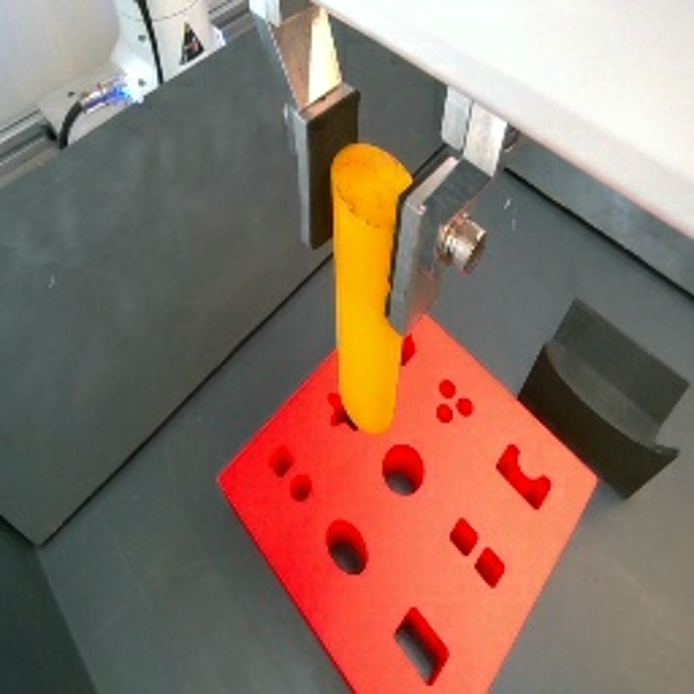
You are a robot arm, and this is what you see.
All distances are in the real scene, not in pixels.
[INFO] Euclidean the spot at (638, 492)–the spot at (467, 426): 18 cm.
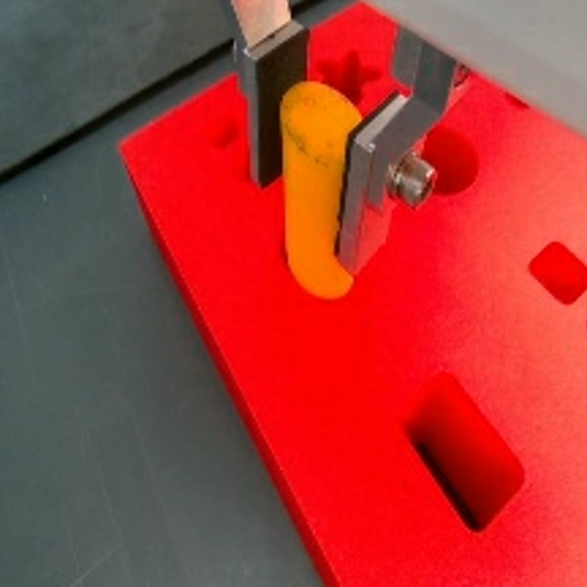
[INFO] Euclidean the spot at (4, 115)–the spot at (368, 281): 27 cm.
